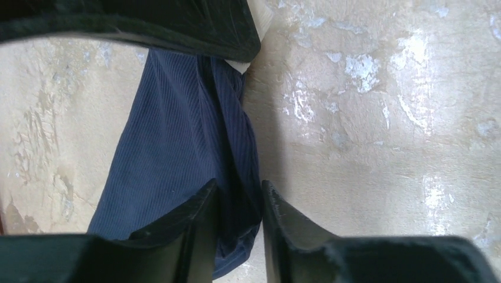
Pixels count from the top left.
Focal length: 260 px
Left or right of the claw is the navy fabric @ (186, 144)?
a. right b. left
b.
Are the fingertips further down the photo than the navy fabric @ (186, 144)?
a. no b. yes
b.
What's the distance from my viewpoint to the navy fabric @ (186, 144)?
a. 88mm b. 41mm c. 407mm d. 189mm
d.
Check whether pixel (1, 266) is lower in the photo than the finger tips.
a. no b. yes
b.
